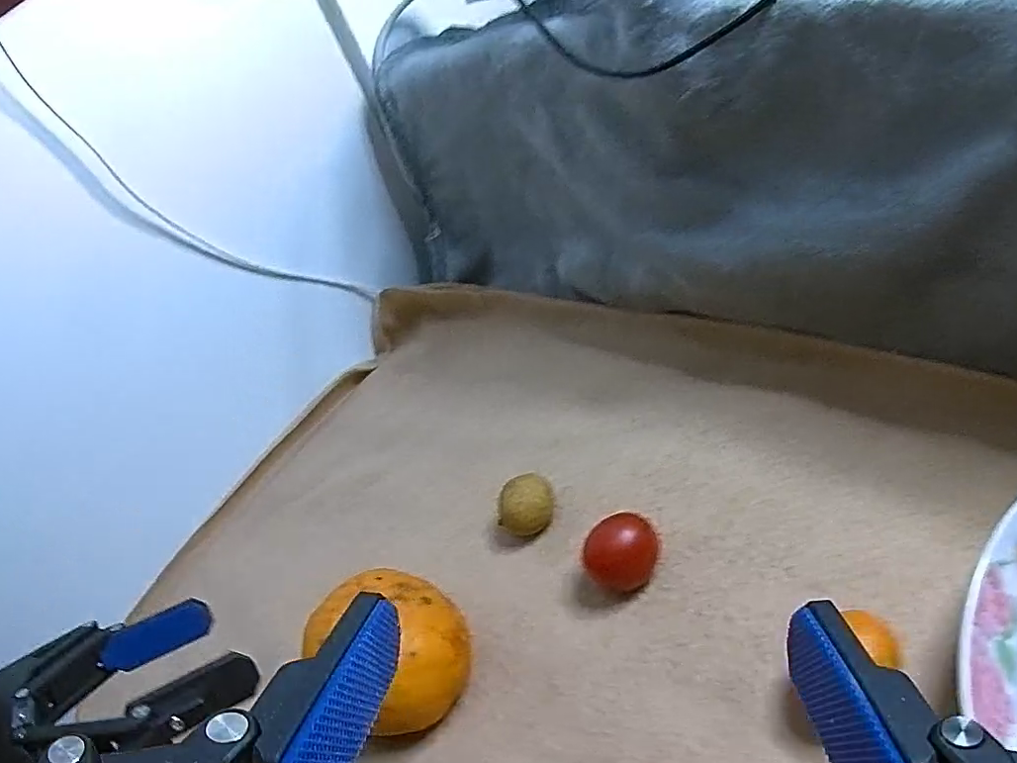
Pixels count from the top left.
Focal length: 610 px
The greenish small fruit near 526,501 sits 28.0 centimeters from the camera.
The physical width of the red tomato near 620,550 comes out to 3.0 centimeters.
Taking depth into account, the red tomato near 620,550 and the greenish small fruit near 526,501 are 6.0 centimeters apart.
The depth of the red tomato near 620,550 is 24.1 centimeters.
